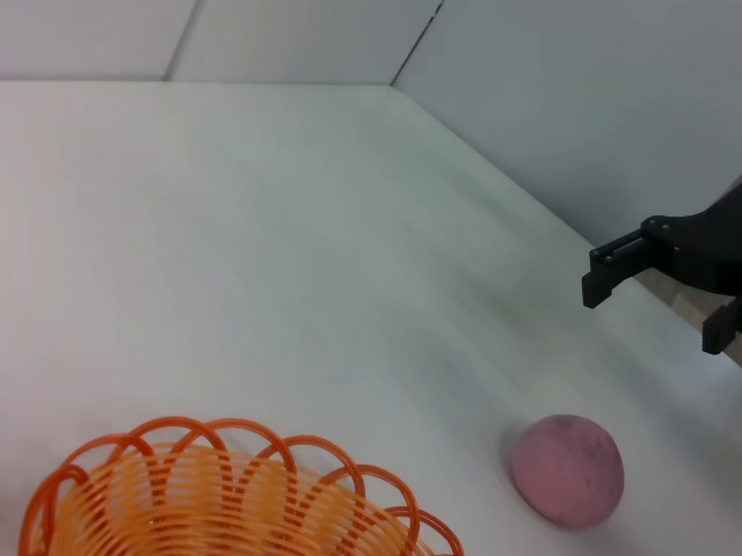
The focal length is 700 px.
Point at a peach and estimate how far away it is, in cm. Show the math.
Pixel: (567, 470)
Endpoints: (538, 512), (600, 425)
Apparent size = √((600 − 538)² + (512 − 425)²) = 107 px
Real size ≈ 6.2 cm
Depth = focal length × real size / apparent size = 700 × 6.2 / 107 = 40.6 cm
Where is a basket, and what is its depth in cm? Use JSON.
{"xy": [222, 492], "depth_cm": 28.6}
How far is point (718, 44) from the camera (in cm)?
71.4
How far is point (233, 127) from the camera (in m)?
0.582
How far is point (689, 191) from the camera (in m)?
0.763
